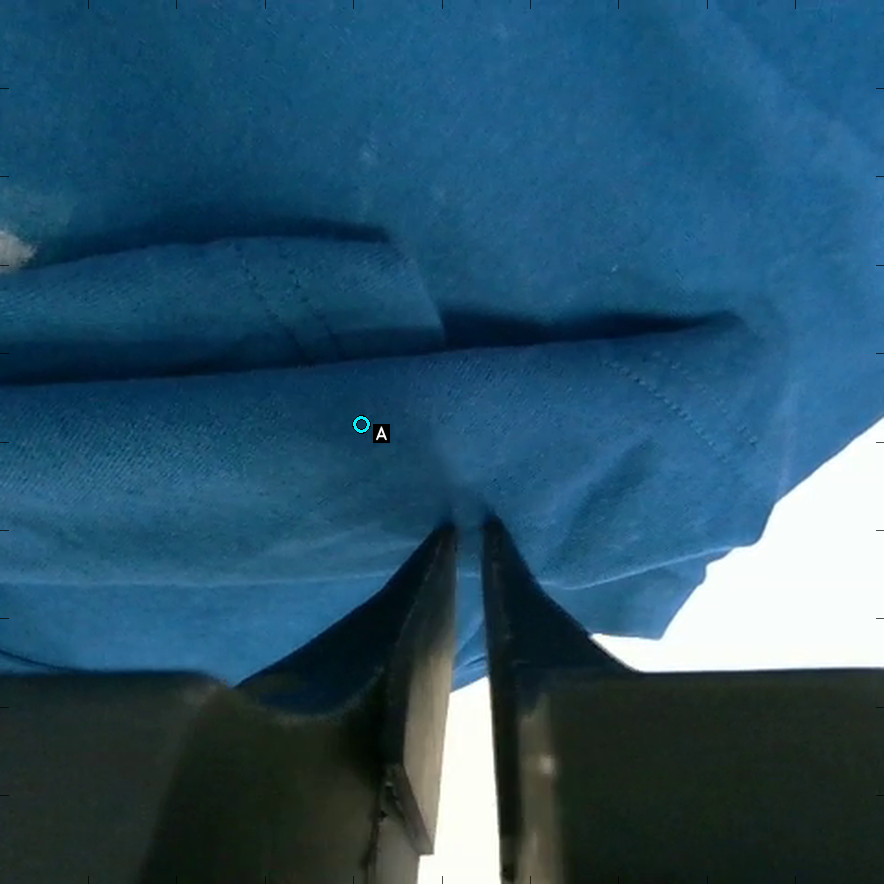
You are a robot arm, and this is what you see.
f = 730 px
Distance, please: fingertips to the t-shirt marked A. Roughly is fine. approximately 0.04m
